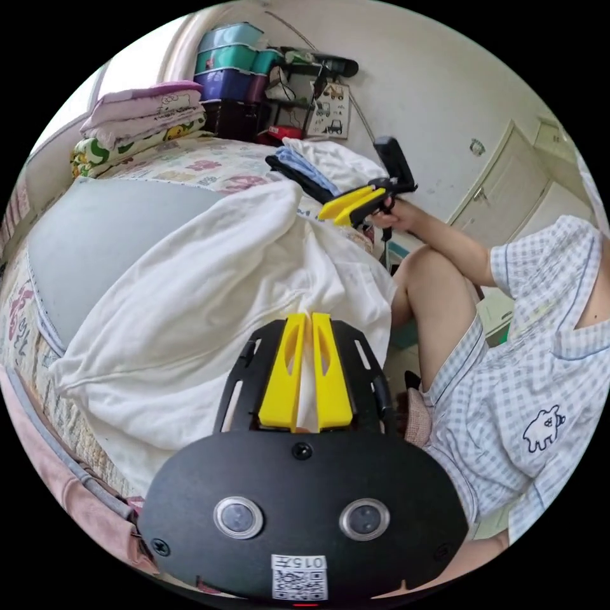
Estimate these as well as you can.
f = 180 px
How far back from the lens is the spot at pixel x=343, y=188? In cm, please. It's 63.2 cm away.
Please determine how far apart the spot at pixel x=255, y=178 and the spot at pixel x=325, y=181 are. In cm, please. About 33.9 cm apart.
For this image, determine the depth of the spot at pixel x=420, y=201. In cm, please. The depth is 249.8 cm.
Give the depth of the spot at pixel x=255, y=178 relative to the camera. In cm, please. Close to 69.7 cm.
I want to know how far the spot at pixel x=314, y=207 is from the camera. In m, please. The depth is 0.673 m.
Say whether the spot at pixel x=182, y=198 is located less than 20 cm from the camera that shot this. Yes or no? No.
